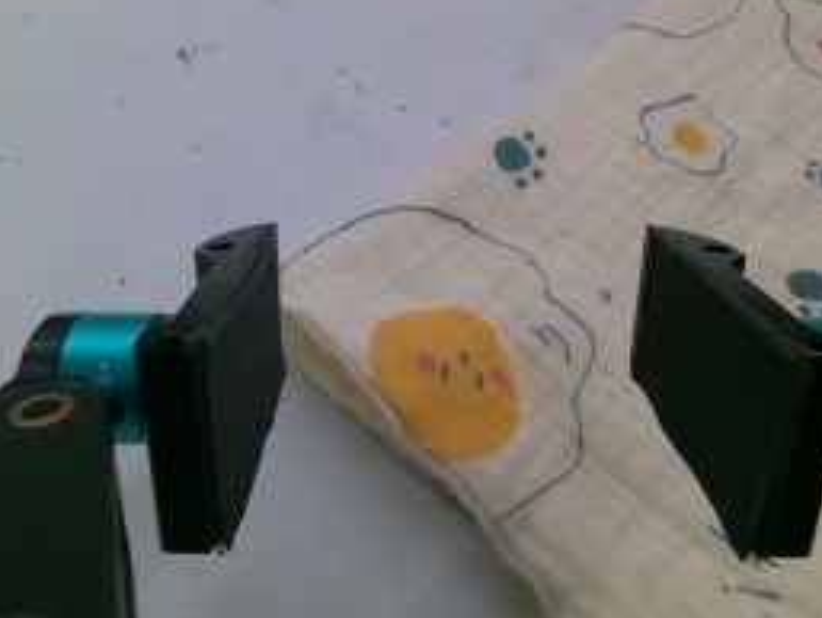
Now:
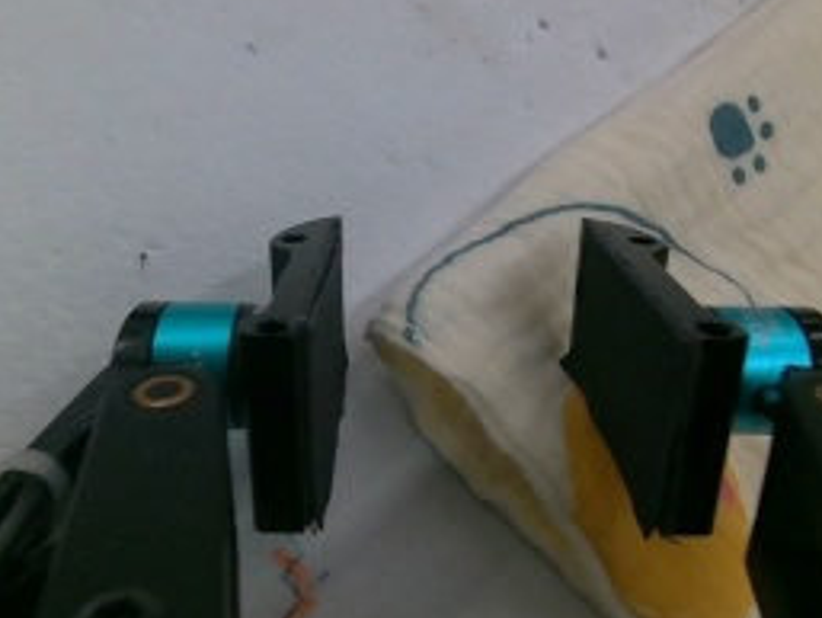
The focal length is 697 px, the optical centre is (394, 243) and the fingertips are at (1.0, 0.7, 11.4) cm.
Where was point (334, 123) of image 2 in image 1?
[250, 189]
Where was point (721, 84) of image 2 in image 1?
[504, 126]
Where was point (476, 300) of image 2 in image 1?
[320, 267]
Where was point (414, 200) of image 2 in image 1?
[303, 231]
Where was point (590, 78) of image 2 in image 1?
[436, 140]
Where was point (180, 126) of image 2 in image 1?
[148, 201]
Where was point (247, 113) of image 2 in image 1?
[192, 189]
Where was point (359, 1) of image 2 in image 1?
[270, 111]
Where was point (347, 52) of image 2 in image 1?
[260, 144]
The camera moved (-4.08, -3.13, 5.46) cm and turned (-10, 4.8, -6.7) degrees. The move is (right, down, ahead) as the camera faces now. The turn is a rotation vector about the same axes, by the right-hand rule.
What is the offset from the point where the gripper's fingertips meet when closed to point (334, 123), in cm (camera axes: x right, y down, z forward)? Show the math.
Same point in image 1: (250, 189)
Lens distortion: small
Without the rotation = (250, 189) rotated by (10, -4.8, 6.7) degrees = (197, 40)
Shift in x = 197 - 334 = -137 px
Pixels from centre = 197 - 394 = -197 px
Depth = (focal length × move right - pixels from centre × move ahead) / shift = (697 × (-4.08) - (-197) × 5.46) / (-137) = (-2843.76 - (-1075.62)) / (-137) = -1768.14 / (-137) = 12.9 cm
Right of the camera = (x - centre x) × depth / focal length = (334 - 394) × 12.9 / 697 = -1.1 cm
Down from the camera = (y - centre y) × depth / focal length = (123 - 243) × 12.9 / 697 = -2.2 cm
Offset = (right, down, depth) - fingertips = (-1.1, -2.2, 12.9) - (1.0, 0.7, 11.4) = (-2.1, -2.9, 1.5) cm
Between the fingers? no
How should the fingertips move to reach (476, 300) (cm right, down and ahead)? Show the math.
Same point in image 1: (320, 267)
Lens distortion: small
Without the rotation = (320, 267) rotated by (10, -4.8, 6.7) degrees = (264, 132)
Shift in x = 264 - 476 = -212 px
Pixels from centre = 264 - 394 = -130 px
Depth = (focal length × move right - pixels from centre × move ahead) / shift = (697 × (-4.08) - (-130) × 5.46) / (-212) = (-2843.76 - (-709.8)) / (-212) = -2133.96 / (-212) = 10.1 cm
Right of the camera = (x - centre x) × depth / focal length = (476 - 394) × 10.1 / 697 = 1.2 cm
Down from the camera = (y - centre y) × depth / focal length = (300 - 243) × 10.1 / 697 = 0.8 cm
Offset = (right, down, depth) - fingertips = (1.2, 0.8, 10.1) - (1.0, 0.7, 11.4) = (0.2, 0.1, -1.3) cm
Between the fingers? yes
